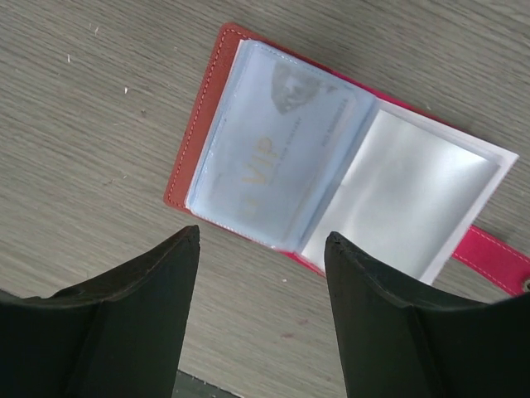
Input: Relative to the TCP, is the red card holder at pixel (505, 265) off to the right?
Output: Yes
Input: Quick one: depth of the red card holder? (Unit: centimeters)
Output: 16.7
